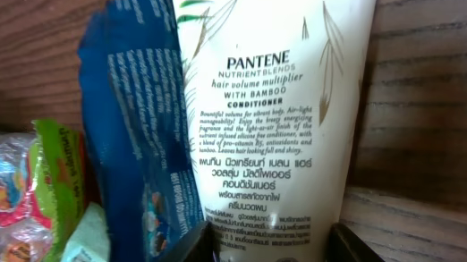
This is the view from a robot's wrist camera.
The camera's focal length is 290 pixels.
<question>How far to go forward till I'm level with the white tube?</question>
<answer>approx. 0.017 meters</answer>
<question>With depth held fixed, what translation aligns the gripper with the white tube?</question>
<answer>0.002 meters to the right, then 0.063 meters up</answer>
